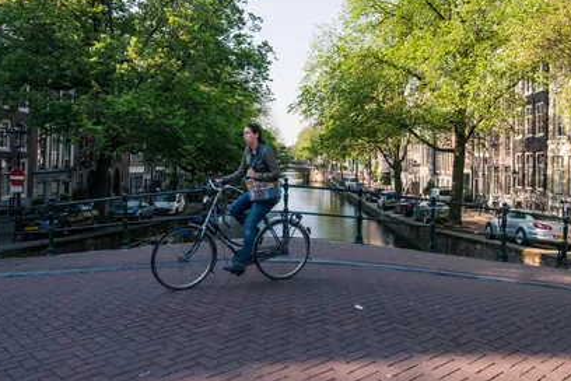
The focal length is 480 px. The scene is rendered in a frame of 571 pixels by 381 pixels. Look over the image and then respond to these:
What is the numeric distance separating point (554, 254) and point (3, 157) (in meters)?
32.9

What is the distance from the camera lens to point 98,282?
6.21 metres

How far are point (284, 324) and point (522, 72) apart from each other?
60.6 feet

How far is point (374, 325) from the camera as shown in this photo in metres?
4.50

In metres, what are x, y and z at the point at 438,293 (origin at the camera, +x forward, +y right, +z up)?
(5.93, 1.88, -1.25)

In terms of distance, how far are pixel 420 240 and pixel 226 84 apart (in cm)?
1284

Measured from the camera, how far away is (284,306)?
5.01 m

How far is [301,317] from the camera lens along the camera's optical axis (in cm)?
465

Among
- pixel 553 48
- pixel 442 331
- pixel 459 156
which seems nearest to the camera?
pixel 442 331

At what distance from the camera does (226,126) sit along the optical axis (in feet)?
70.4

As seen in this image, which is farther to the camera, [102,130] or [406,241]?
[406,241]

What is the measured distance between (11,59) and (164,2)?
6437 mm

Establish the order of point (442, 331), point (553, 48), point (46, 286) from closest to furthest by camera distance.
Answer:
1. point (442, 331)
2. point (46, 286)
3. point (553, 48)

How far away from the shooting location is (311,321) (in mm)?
4541

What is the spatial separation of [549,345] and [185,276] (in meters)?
3.75

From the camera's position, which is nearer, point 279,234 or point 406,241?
point 279,234

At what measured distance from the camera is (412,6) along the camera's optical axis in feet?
74.3

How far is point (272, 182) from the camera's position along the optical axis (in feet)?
19.1

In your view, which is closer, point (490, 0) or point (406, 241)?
point (490, 0)

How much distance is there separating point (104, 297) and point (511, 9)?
18.3m

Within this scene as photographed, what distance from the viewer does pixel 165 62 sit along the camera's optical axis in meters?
18.7

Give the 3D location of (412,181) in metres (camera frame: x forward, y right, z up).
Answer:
(61.73, 16.29, 1.21)

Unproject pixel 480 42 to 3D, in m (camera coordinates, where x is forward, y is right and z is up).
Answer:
(20.38, 8.40, 6.36)
